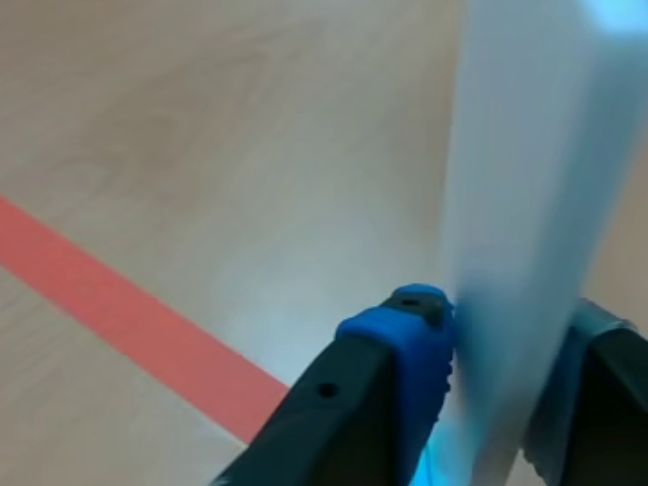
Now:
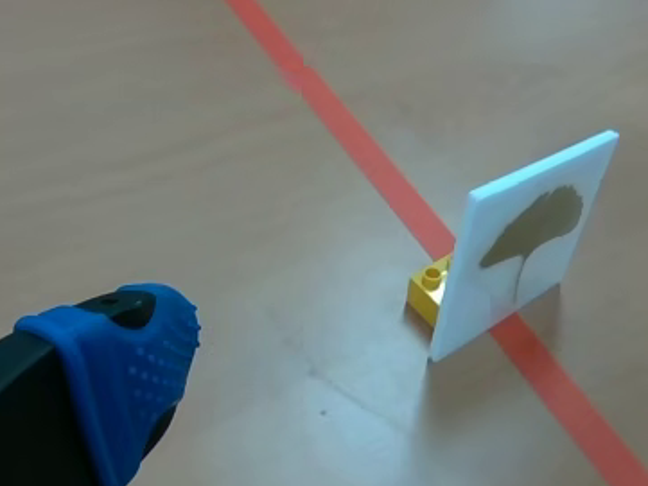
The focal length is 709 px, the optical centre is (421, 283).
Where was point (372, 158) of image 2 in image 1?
[68, 271]
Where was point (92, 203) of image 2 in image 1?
out of view
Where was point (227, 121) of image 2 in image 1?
out of view
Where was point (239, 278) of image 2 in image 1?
out of view
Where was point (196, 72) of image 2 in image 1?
out of view
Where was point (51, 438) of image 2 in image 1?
on the gripper
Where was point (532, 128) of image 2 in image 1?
[324, 117]
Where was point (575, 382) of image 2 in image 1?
out of view
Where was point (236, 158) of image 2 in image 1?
out of view
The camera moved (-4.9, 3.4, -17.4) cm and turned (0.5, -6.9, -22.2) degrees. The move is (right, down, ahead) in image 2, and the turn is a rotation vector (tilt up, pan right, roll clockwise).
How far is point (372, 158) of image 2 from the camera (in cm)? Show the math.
Match in image 1: (68, 271)
Lens distortion: small
With the camera's turn undone = (68, 271) rotated by (-0.5, 6.9, 22.2) degrees = (195, 167)
Disparity in x = 195 - 372 = -177 px
Pixels from centre = 195 - 421 = -226 px
Depth = (focal length * move right - pixels from centre * move ahead) / disparity = (709 * (-4.9) - (-226) * (-17.4)) / (-177) = (-3474.1 - 3932.4) / (-177) = -7406.5 / (-177) = 41.8 cm
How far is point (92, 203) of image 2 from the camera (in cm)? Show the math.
Match in image 1: out of view, so can't triangulate
Depth ≈ 36.9 cm
